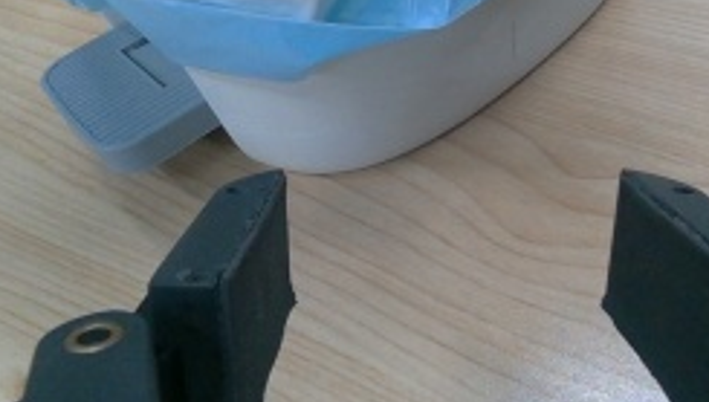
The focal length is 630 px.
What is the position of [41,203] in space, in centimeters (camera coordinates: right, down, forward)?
(-10.5, 0.1, 21.9)

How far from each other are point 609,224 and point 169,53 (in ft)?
0.383

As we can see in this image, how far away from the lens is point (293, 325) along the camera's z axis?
0.163 meters

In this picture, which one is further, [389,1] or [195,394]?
[389,1]

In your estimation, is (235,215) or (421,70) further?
(421,70)

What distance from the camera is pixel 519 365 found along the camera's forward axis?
14.1cm

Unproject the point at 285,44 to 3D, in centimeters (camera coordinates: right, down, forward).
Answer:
(-1.4, -3.2, 13.1)

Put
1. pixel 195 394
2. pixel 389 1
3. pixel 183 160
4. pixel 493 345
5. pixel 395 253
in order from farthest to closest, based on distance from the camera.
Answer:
pixel 183 160
pixel 395 253
pixel 493 345
pixel 389 1
pixel 195 394

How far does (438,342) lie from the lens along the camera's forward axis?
149mm

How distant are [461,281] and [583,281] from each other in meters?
0.029

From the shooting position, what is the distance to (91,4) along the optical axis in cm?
17.1

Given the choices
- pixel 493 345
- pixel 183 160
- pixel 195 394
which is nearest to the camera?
pixel 195 394

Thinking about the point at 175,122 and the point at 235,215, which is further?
the point at 175,122

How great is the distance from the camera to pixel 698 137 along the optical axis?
0.165m

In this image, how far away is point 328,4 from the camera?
4.86 inches

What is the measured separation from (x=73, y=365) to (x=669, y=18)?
201 millimetres

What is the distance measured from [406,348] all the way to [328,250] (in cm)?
3.8

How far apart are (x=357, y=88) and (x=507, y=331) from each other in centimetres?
7.0

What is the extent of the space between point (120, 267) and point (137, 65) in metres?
0.065

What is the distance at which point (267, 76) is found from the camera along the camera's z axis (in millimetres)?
143

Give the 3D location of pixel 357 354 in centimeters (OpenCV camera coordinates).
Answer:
(0.1, 3.7, 15.3)

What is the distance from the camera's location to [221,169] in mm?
207

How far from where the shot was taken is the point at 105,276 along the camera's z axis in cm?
19.0
